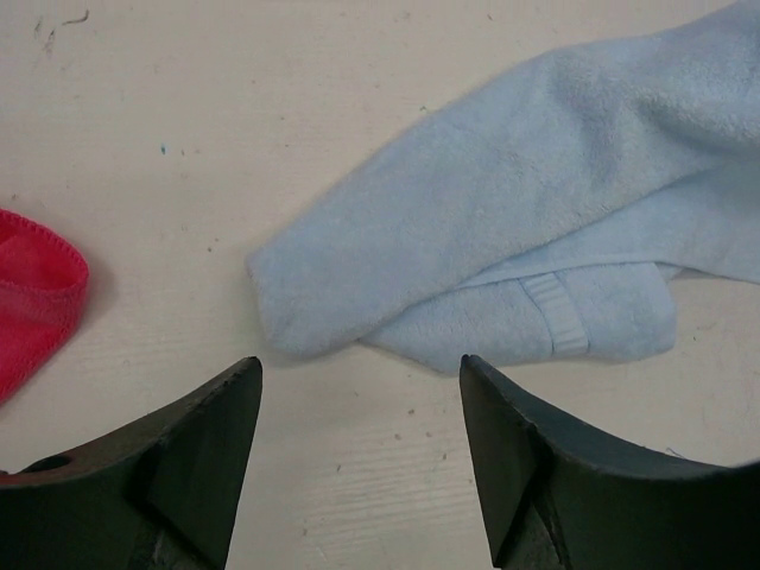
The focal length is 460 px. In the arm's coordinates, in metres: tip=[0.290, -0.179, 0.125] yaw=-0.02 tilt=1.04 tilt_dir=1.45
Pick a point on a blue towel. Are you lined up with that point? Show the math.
Blue towel: at (520, 228)
Where the gripper would land if lowered straight down: (335, 370)
Offset right in the image ≈ 0.112 m
Offset up in the image ≈ 0.087 m
Image right, in the arm's axes = (cos(yaw), sin(yaw)) = (cos(-0.02), sin(-0.02)) = (1.000, -0.020)
Image up, in the arm's axes = (-sin(yaw), cos(yaw)) = (0.020, 1.000)
Move = offset right * image right + offset up * image up = 0.112 * (1.000, -0.020) + 0.087 * (0.020, 1.000) = (0.114, 0.085) m
Goal = tip + move = (0.290, -0.179) + (0.114, 0.085) = (0.404, -0.094) m
Length of the move = sqrt(0.114^2 + 0.085^2) = 0.142 m
Lined up (within 0.02 m)? 0.142 >= 0.02, so no
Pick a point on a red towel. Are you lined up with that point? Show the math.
Red towel: at (43, 272)
Where the gripper would land if lowered straight down: (335, 370)
Offset right in the image ≈ -0.147 m
Offset up in the image ≈ 0.046 m
Image right, in the arm's axes = (cos(yaw), sin(yaw)) = (cos(-0.02), sin(-0.02)) = (1.000, -0.020)
Image up, in the arm's axes = (-sin(yaw), cos(yaw)) = (0.020, 1.000)
Move = offset right * image right + offset up * image up = -0.147 * (1.000, -0.020) + 0.046 * (0.020, 1.000) = (-0.146, 0.049) m
Goal = tip + move = (0.290, -0.179) + (-0.146, 0.049) = (0.144, -0.130) m
Length of the move = sqrt((-0.146)^2 + 0.049^2) = 0.154 m
Lined up (within 0.02 m)? 0.154 >= 0.02, so no
